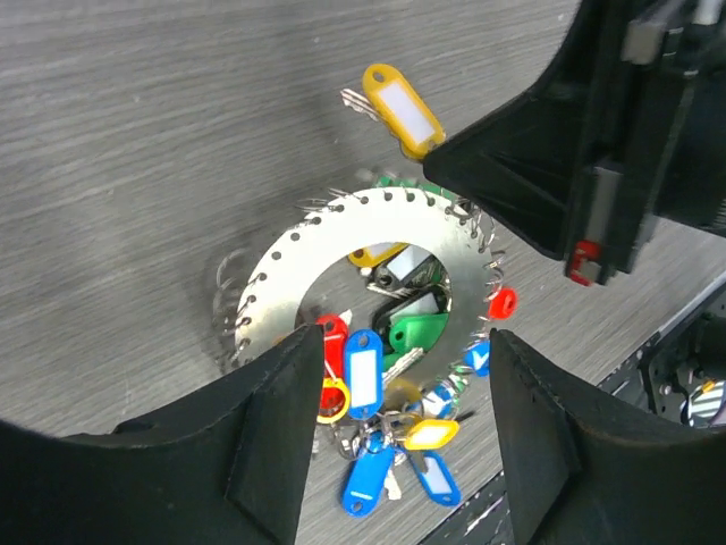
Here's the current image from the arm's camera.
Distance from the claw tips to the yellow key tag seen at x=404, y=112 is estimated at 12.1 centimeters.
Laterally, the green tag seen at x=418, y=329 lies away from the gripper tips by 0.6 centimeters right.
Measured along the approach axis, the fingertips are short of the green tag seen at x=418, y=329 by 7.7 centimeters.
